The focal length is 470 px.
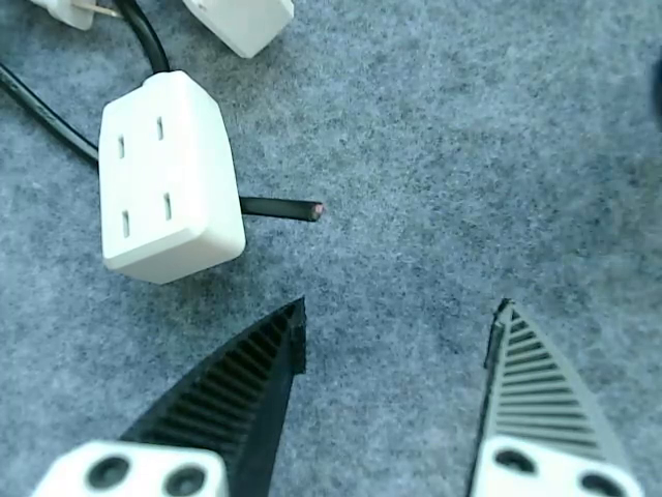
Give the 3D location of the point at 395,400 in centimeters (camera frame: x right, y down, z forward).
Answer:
(1.8, 4.1, 12.7)

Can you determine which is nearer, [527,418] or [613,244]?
[527,418]

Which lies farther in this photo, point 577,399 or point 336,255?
point 336,255

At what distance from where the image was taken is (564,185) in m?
0.130

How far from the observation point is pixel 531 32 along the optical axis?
0.132 m

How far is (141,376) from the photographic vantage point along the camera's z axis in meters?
0.128

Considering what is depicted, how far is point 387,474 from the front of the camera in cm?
12.7

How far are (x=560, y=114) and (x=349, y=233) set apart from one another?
6.8 cm

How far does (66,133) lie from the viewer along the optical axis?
5.02 inches

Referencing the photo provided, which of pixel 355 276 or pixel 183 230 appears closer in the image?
pixel 183 230

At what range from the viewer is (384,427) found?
127mm

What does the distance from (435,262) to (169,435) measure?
0.080 metres

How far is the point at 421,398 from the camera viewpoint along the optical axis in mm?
127

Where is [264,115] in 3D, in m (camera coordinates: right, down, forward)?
(-0.019, -0.037, 0.131)

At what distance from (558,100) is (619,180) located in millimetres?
28

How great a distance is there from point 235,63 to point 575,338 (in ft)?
0.396

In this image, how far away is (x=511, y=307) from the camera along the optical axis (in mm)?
115

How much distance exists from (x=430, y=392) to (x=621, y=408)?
0.170 ft

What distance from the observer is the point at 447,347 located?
128mm

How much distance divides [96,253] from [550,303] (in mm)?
125

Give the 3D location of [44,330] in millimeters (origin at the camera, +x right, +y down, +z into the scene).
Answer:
(-78, 22, 128)
